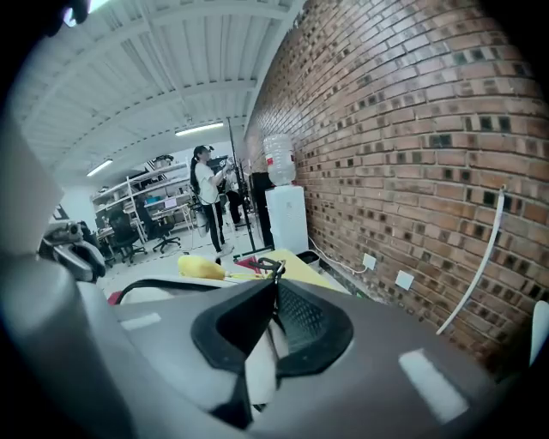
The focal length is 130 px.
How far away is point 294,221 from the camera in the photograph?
1125 millimetres

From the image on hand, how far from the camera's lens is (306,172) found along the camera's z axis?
1.159 metres

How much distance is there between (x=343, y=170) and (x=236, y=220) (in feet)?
9.277

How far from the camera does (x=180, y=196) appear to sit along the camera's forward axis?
9.711 ft

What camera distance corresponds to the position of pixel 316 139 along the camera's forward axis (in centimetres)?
90.4

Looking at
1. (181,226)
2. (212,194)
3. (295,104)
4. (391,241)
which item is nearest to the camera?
(391,241)

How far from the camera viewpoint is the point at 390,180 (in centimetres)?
48.8

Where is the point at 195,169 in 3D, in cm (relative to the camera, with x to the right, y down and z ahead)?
(-113.6, -64.3, 155.8)

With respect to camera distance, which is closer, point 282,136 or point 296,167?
point 282,136

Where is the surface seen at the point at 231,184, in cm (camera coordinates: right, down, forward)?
(-99.3, -66.9, 265.8)

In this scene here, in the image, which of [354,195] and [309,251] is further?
[309,251]

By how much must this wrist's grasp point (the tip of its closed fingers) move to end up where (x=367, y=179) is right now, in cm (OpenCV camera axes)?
(50.2, -25.1, 50.5)

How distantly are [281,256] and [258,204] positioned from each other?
135.6 cm

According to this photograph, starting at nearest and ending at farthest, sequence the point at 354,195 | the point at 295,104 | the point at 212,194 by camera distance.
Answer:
the point at 354,195 < the point at 295,104 < the point at 212,194

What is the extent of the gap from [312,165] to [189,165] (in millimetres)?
3454

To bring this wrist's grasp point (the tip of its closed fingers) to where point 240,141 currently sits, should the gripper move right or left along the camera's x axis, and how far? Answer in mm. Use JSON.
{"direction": "left", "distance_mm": 1136}

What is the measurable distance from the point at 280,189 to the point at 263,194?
0.617m

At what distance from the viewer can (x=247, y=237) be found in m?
2.331

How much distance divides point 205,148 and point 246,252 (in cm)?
160.9

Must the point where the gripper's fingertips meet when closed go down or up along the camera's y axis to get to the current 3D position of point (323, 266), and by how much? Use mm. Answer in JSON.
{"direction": "down", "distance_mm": 435}

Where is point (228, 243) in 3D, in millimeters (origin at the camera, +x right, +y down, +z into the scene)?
(-856, 497, 2165)

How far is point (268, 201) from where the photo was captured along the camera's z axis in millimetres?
1232

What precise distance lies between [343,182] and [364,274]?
656 millimetres

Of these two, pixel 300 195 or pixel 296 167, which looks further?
pixel 296 167

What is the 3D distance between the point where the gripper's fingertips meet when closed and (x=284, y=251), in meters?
0.283

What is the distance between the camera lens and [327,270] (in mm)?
1129

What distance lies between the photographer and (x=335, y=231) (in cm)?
97.6
